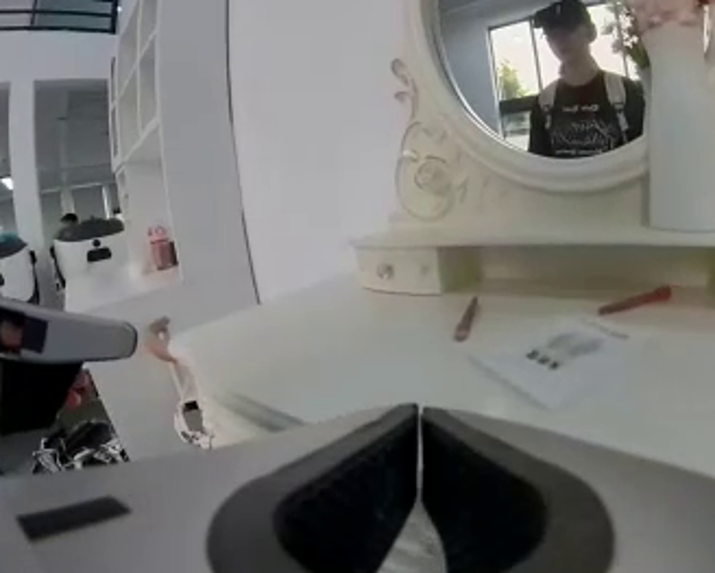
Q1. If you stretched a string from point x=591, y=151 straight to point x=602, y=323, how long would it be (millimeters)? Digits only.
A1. 270

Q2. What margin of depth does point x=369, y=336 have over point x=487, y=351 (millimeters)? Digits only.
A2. 97

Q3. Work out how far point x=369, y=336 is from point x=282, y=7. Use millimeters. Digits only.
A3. 915

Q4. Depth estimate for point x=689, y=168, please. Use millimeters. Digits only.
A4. 217

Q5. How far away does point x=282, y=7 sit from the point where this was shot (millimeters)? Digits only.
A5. 738

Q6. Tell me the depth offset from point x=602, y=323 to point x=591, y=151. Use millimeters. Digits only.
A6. 87

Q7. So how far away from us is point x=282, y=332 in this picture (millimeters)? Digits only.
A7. 462

